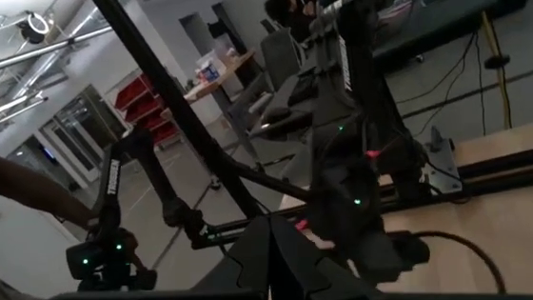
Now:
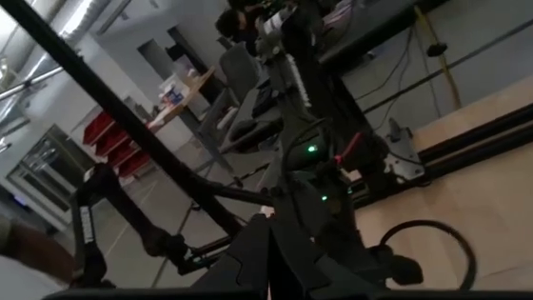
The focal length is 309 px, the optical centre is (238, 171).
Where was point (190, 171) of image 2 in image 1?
[220, 149]
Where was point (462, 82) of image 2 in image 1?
[515, 100]
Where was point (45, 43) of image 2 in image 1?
[98, 0]
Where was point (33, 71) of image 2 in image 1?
[78, 30]
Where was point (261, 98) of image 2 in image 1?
[300, 87]
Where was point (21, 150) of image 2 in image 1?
[56, 105]
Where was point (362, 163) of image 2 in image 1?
[398, 167]
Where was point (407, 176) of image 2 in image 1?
[442, 189]
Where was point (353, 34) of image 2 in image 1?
[409, 33]
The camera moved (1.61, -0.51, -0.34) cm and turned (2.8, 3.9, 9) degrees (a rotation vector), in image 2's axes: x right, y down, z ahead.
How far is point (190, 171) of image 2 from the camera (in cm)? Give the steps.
In image 1: (220, 149)
Lens distortion: small
With the camera's turn undone = (220, 149) rotated by (-2.8, -3.9, -9) degrees = (197, 169)
Disparity in x = 197 - 190 = 7 px, too small to triangulate
Depth ≈ 71.5 cm
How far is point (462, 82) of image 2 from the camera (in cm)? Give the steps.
In image 1: (515, 100)
Lens distortion: small
With the camera's turn undone = (515, 100) rotated by (-2.8, -3.9, -9) degrees = (464, 81)
Disparity in x = 464 - 462 = 2 px, too small to triangulate
Depth ≈ 203.4 cm
